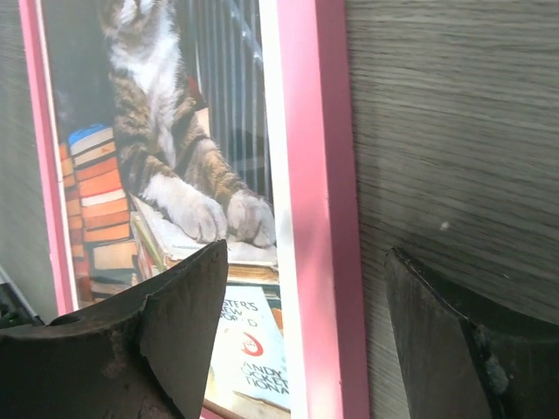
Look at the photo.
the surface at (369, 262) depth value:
158 millimetres
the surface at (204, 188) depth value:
214 millimetres
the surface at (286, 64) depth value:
159 millimetres
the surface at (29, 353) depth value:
50 millimetres
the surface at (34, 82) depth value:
365 millimetres
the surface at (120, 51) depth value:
267 millimetres
